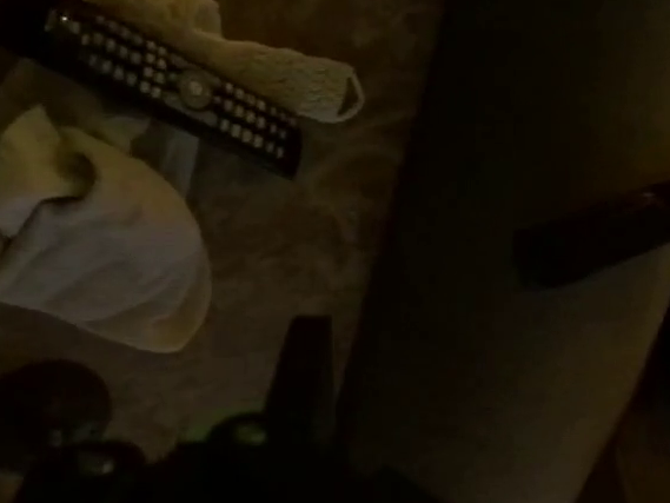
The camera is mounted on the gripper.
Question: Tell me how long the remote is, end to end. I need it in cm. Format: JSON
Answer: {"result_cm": 21.5}

